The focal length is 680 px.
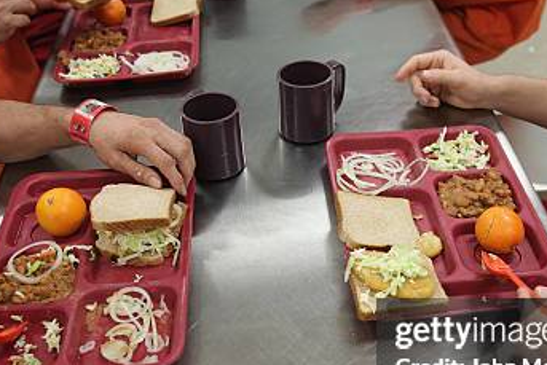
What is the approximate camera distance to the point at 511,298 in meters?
1.01

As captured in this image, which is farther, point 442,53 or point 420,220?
point 442,53

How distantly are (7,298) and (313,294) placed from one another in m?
0.48

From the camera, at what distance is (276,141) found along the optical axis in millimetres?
1442

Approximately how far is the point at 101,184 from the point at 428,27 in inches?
37.7

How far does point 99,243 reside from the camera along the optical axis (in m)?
1.15

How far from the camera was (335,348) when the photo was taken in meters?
0.99

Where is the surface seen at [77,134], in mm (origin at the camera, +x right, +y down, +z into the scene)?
(-378, -91, 1335)

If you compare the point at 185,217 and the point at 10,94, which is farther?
the point at 10,94

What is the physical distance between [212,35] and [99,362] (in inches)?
42.7

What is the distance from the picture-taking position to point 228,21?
6.23ft

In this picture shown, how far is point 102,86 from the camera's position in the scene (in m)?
1.64

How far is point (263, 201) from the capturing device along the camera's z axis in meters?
1.29

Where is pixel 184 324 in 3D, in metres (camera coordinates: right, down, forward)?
(-0.13, 0.21, 1.00)

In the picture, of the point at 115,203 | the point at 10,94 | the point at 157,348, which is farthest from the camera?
the point at 10,94

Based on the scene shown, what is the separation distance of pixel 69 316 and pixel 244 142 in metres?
0.56

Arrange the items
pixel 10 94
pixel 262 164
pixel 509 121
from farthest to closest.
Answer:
pixel 509 121 > pixel 10 94 > pixel 262 164

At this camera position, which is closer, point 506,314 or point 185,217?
point 506,314

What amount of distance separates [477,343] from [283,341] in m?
0.29

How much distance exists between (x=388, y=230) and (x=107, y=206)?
1.54ft

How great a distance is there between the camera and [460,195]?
46.4 inches

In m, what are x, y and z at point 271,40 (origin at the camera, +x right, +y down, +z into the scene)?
(0.00, -0.36, 1.80)

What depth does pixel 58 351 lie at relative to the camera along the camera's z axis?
3.26 feet
